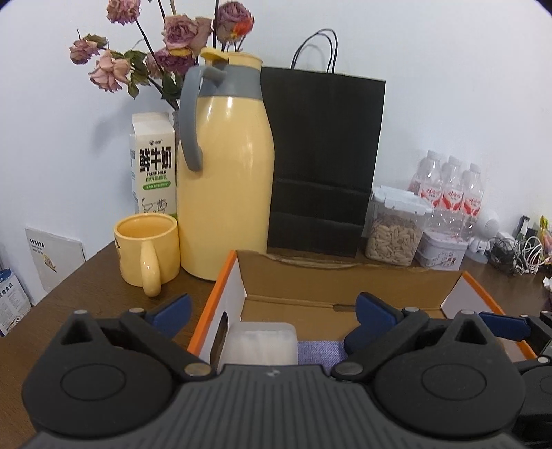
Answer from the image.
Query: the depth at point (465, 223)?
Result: 48.2 cm
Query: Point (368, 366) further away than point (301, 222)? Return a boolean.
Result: false
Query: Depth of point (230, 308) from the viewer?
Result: 25.3 cm
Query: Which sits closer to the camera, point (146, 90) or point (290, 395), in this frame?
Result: point (290, 395)
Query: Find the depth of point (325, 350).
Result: 24.4 cm
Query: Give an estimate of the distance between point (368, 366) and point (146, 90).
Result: 66.9 cm
